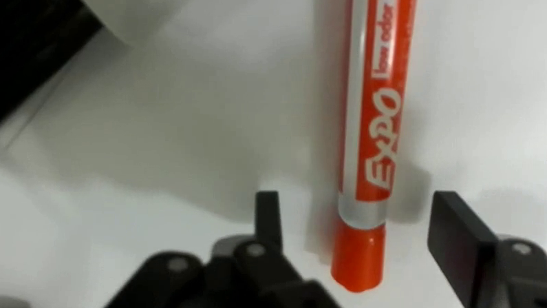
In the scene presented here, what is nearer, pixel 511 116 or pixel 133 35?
pixel 133 35

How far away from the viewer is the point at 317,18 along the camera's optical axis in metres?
0.15

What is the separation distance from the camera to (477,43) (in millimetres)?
154

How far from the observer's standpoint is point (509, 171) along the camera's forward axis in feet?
0.57

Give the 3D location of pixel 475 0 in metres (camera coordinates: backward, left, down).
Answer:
(-0.149, -0.058, -0.044)

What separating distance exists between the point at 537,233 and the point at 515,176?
0.03m

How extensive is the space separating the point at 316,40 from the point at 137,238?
92 mm

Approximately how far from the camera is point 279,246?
5.20 inches

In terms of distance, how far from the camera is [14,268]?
0.593 feet

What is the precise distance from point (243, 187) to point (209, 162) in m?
0.01

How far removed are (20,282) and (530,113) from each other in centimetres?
18.8

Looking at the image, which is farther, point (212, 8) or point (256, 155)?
point (256, 155)

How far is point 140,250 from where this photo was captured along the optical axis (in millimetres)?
180

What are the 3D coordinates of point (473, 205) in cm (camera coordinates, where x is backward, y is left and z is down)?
(-18.0, -7.1, 1.8)

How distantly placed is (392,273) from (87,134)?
0.396ft

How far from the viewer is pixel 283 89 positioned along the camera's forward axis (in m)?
0.16

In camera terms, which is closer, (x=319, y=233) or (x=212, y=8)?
(x=212, y=8)

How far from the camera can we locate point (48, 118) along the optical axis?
0.515ft

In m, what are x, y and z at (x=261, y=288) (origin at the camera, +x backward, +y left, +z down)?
(-0.105, 0.003, 0.028)

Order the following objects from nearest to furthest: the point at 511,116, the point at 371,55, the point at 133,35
the point at 133,35 → the point at 371,55 → the point at 511,116

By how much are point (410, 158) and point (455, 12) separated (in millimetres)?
48

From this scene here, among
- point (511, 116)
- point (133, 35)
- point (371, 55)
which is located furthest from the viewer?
point (511, 116)

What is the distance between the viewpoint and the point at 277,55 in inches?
5.99
